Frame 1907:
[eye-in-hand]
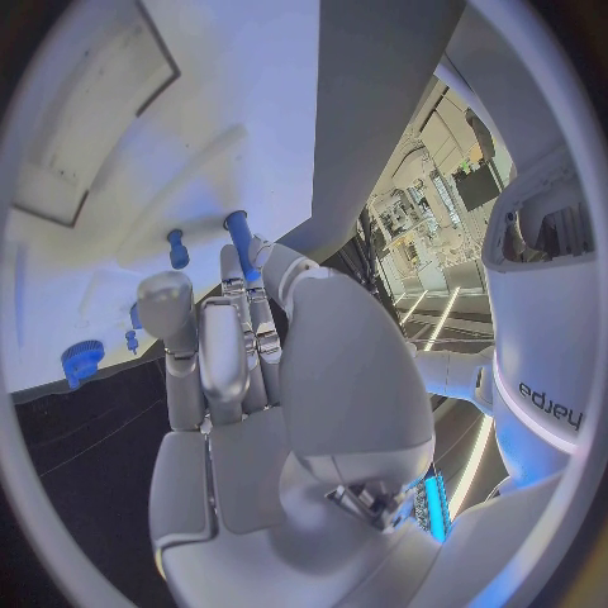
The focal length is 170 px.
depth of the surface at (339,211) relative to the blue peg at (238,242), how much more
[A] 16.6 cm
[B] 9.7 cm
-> A
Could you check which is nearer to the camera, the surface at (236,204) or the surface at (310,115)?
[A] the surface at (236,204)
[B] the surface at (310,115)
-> B
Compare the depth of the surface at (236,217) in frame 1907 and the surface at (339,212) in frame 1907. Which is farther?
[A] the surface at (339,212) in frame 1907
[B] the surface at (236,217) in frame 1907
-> A
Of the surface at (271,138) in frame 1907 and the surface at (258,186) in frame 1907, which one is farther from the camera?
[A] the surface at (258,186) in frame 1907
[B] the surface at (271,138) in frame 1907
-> A
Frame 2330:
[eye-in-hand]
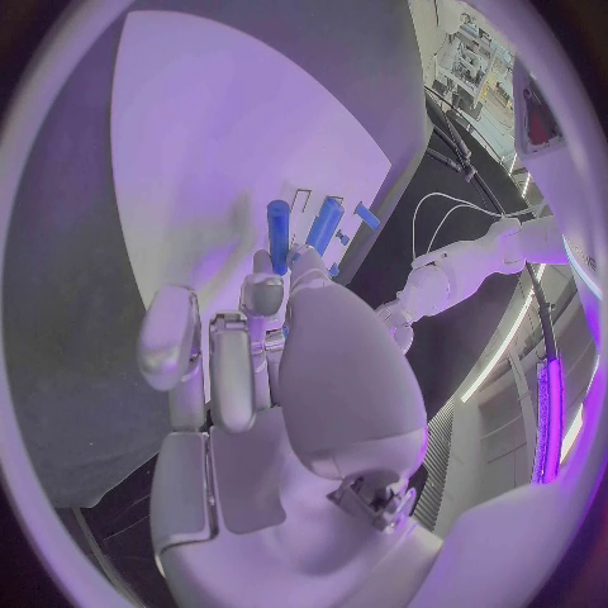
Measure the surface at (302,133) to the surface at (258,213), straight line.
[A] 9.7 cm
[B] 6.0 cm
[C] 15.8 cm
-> B
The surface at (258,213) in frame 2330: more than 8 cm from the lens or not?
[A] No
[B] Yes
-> B
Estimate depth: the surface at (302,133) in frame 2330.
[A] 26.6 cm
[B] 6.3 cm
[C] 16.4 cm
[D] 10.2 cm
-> D
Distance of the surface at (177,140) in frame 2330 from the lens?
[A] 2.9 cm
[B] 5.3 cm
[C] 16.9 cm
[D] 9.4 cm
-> B
